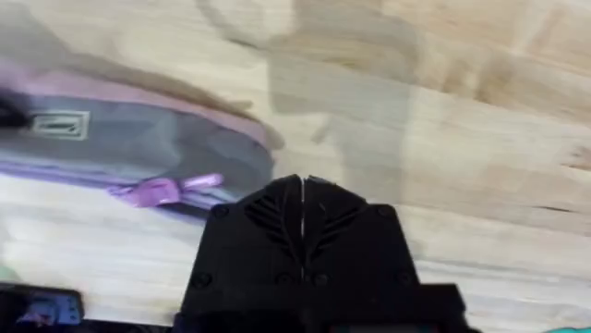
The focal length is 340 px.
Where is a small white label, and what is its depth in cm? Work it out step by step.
Location: (56, 124)
Edges: (32, 122), (88, 126)
Apparent span = sqrt((88 - 32)^2 + (126 - 122)^2) = 56 px
Physical span: about 4.1 cm
Depth = focal length * physical span / apparent span = 340 * 4.1 / 56 = 24.9 cm
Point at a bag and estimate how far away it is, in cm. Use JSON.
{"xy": [95, 133], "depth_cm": 25.1}
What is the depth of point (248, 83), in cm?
29.5
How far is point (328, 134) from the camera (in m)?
0.33
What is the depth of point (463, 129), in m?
0.33
